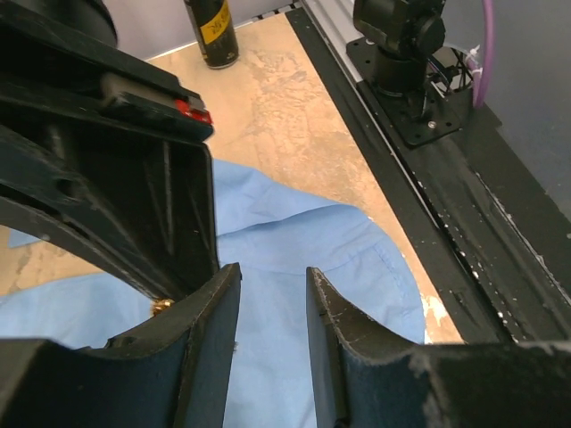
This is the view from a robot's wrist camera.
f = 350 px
The axial distance from the jaws to the light-blue garment located at (280, 231) is 166 millimetres.
